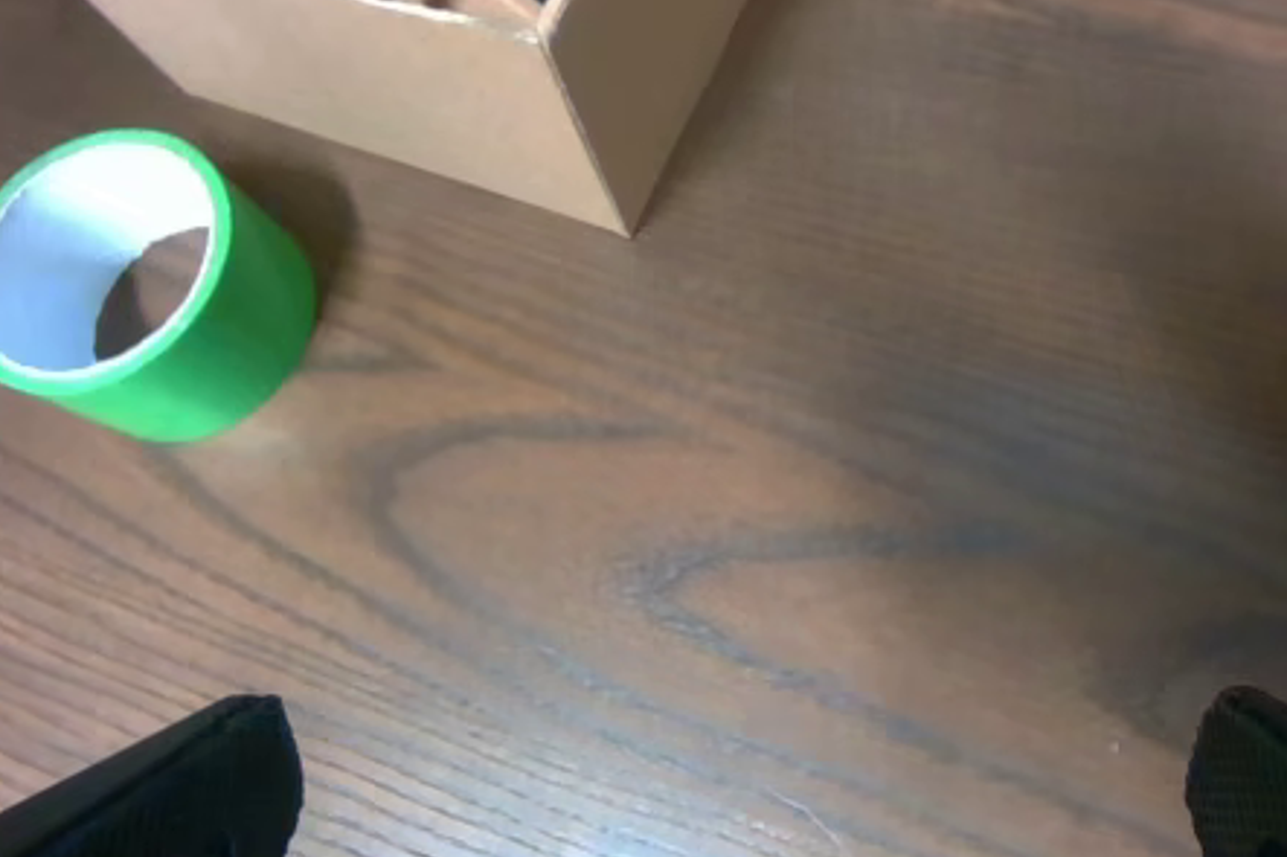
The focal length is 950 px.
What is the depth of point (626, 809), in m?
0.263
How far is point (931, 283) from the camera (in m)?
0.302
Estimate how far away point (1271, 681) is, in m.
0.255
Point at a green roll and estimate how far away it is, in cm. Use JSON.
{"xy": [123, 190], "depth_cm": 30.8}
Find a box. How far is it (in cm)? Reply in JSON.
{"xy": [536, 108], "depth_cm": 25.6}
